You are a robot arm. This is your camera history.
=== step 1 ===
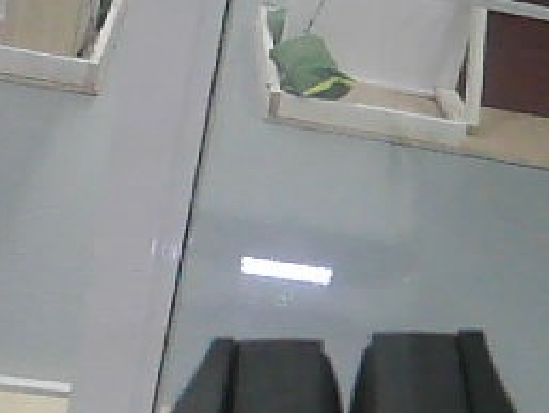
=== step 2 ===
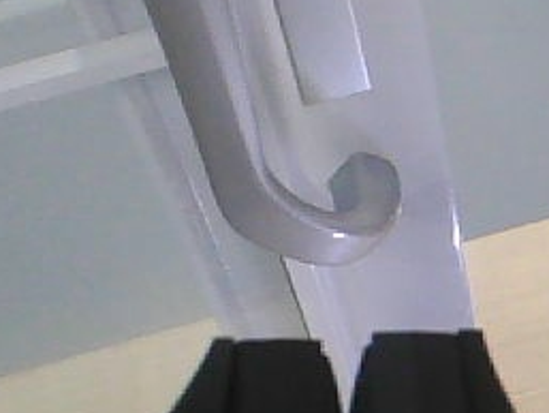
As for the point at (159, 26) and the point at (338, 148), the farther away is the point at (338, 148).
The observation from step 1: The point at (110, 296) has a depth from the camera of 986 mm.
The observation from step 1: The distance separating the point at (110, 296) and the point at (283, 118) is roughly 229 mm.
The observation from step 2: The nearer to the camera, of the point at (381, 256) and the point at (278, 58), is the point at (278, 58).
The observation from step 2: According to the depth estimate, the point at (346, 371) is 548 mm from the camera.
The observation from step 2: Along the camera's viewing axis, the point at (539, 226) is 1358 mm out.
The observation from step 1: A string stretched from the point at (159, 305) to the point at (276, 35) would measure 273 mm.
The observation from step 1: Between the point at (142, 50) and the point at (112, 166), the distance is 107 mm.
